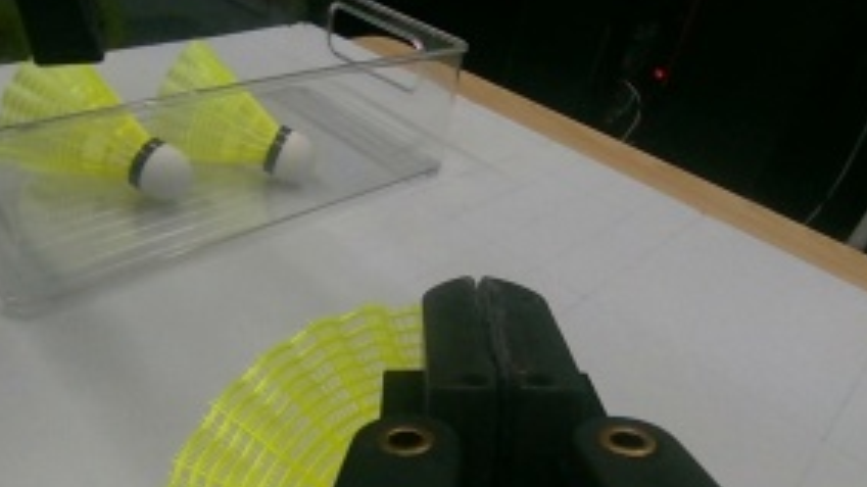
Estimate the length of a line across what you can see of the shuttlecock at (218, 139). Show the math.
Real size ≈ 3.4 cm
Endpoints: (199, 161), (255, 100)
Apparent size = √((255 - 199)² + (161 - 100)²) = 83 px
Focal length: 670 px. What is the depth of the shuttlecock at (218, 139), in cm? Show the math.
Depth = focal length × real size / apparent size = 670 × 3.4 / 83 = 27.4 cm
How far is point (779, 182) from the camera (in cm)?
156.5
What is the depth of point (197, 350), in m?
0.258
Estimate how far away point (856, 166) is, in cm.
142.4
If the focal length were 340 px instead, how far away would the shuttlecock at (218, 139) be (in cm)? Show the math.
Depth = focal length × real size / apparent size = 340 × 3.4 / 83 = 13.9 cm
